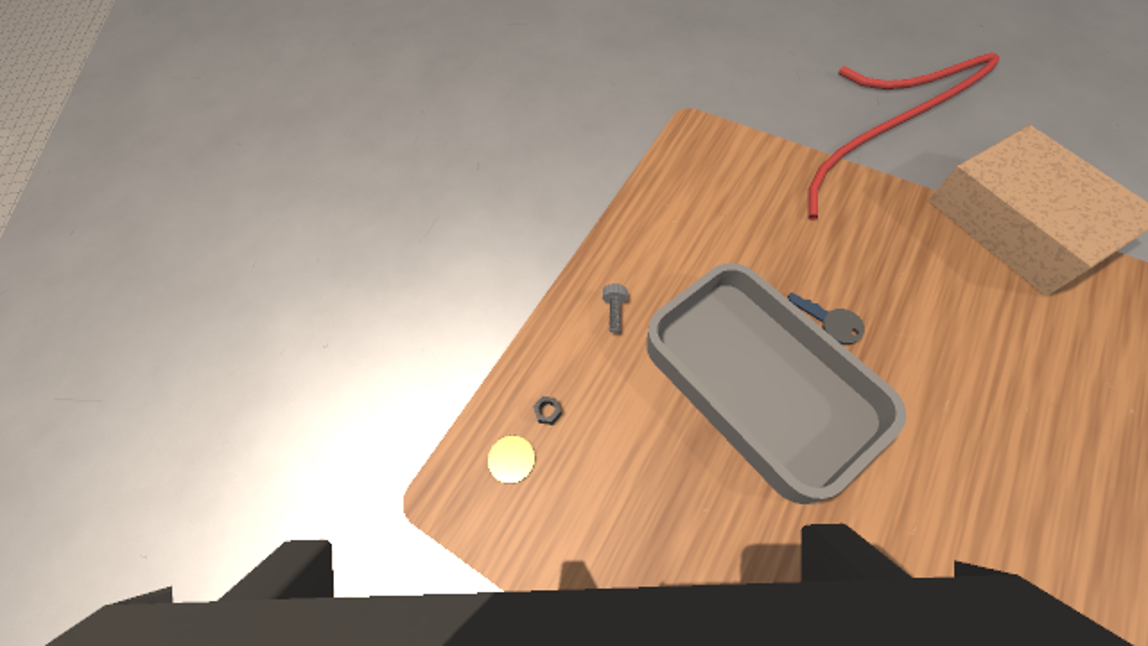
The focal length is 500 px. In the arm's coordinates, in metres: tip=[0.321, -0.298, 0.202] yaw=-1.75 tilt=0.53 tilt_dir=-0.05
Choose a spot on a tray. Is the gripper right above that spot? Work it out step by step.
Tray: pixel (774, 383)
Spot straight below the gripper: (594, 575)
Offset right in the picture ≈ 0.097 m
Offset up in the picture ≈ 0.087 m
Picture right, in the arm's axes = (cos(yaw), sin(yaw)) = (cos(-1.75), sin(-1.75)) = (-0.178, -0.984)
Picture up, in the arm's axes = (-sin(yaw), cos(yaw)) = (0.984, -0.178)
Move = offset right × picture right + offset up × picture up = 0.097 × (-0.178, -0.984) + 0.087 × (0.984, -0.178) = (0.068, -0.111) m
Goal = tip + move = (0.321, -0.298) + (0.068, -0.111) = (0.389, -0.409) m
Length of the move = √(0.068² + (-0.111)²) = 0.130 m
Lined up (within 0.02 m)? 0.130 ≥ 0.02, so no
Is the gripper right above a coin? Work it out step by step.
Coin: pixel (512, 460)
Spot straight below the gripper: (594, 575)
Offset right in the picture ≈ -0.040 m
Offset up in the picture ≈ 0.053 m
Picture right, in the arm's axes = (cos(yaw), sin(yaw)) = (cos(-1.75), sin(-1.75)) = (-0.178, -0.984)
Picture up, in the arm's axes = (-sin(yaw), cos(yaw)) = (0.984, -0.178)
Move = offset right × picture right + offset up × picture up = -0.040 × (-0.178, -0.984) + 0.053 × (0.984, -0.178) = (0.059, 0.030) m
Goal = tip + move = (0.321, -0.298) + (0.059, 0.030) = (0.380, -0.268) m
Length of the move = √(0.059² + 0.030²) = 0.066 m
Lined up (within 0.02 m)? 0.066 ≥ 0.02, so no
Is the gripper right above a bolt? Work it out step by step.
Bolt: pixel (614, 300)
Spot straight below the gripper: (594, 575)
Offset right in the picture ≈ 0.017 m
Offset up in the picture ≈ 0.137 m
Picture right, in the arm's axes = (cos(yaw), sin(yaw)) = (cos(-1.75), sin(-1.75)) = (-0.178, -0.984)
Picture up, in the arm's axes = (-sin(yaw), cos(yaw)) = (0.984, -0.178)
Move = offset right × picture right + offset up × picture up = 0.017 × (-0.178, -0.984) + 0.137 × (0.984, -0.178) = (0.132, -0.041) m
Goal = tip + move = (0.321, -0.298) + (0.132, -0.041) = (0.453, -0.339) m
Length of the move = √(0.132² + (-0.041)²) = 0.138 m
Lined up (within 0.02 m)? 0.138 ≥ 0.02, so no
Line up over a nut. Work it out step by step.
Nut: pixel (547, 402)
Spot straight below the gripper: (594, 575)
Offset right in the picture ≈ -0.021 m
Offset up in the picture ≈ 0.082 m
Picture right, in the arm's axes = (cos(yaw), sin(yaw)) = (cos(-1.75), sin(-1.75)) = (-0.178, -0.984)
Picture up, in the arm's axes = (-sin(yaw), cos(yaw)) = (0.984, -0.178)
Move = offset right × picture right + offset up × picture up = -0.021 × (-0.178, -0.984) + 0.082 × (0.984, -0.178) = (0.084, 0.006) m
Goal = tip + move = (0.321, -0.298) + (0.084, 0.006) = (0.405, -0.292) m
Length of the move = √(0.084² + 0.006²) = 0.084 m
Lined up before the move (within 0.02 m)? 0.084 ≥ 0.02, so no
